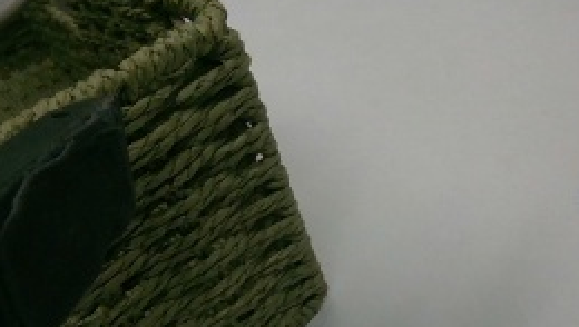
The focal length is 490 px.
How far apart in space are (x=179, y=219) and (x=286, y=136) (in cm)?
14.6

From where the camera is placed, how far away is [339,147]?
25.1 centimetres

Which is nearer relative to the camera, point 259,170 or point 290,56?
point 259,170

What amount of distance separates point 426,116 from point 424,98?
0.62 inches

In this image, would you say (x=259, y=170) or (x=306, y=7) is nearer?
(x=259, y=170)

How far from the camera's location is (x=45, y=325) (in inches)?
2.69

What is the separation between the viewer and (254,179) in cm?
13.6

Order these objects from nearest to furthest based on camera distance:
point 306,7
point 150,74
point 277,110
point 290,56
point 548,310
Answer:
point 150,74, point 548,310, point 277,110, point 290,56, point 306,7

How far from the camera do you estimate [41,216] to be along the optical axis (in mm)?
67

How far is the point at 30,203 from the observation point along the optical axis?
2.55 inches

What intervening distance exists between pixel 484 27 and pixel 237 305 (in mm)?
248

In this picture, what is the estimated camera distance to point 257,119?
0.128 metres

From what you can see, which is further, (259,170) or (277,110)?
(277,110)

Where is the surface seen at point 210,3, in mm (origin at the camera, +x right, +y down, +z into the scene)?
(-19, -38, 115)

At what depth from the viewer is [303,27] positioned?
1.182 ft

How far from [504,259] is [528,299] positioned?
18mm

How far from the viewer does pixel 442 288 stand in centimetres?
17.9

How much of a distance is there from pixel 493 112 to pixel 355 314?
13.2cm

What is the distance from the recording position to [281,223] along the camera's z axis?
15.1 cm

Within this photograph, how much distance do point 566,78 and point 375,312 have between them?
0.169m

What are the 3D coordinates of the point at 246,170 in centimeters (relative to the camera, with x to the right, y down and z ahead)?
(-1.2, 0.2, 13.3)

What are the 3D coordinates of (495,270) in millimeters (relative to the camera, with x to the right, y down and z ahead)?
(77, 40, 178)

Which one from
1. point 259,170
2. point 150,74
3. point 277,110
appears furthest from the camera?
point 277,110
